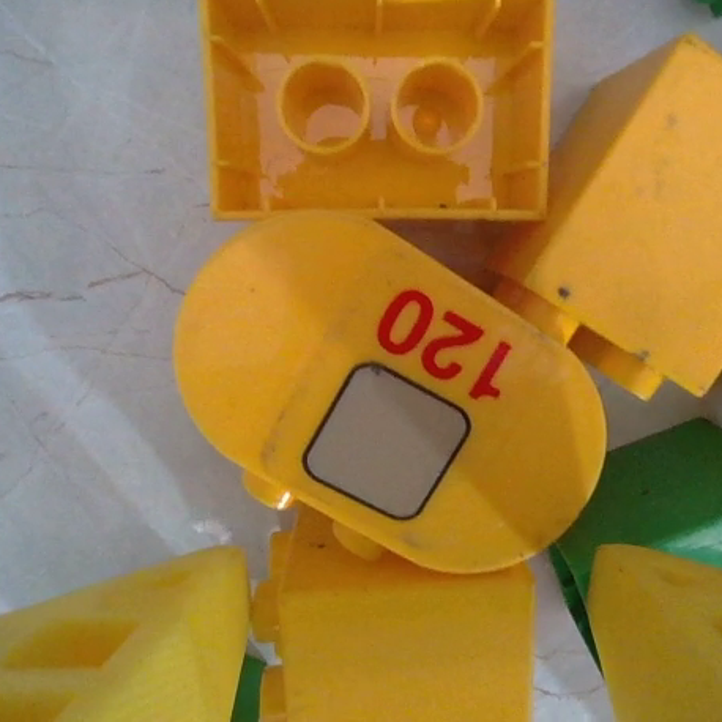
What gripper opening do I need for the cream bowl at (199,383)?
This photo doesn't show any cream bowl.

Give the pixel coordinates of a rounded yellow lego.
(394,393)

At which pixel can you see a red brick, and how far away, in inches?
I can't find the red brick in this picture.

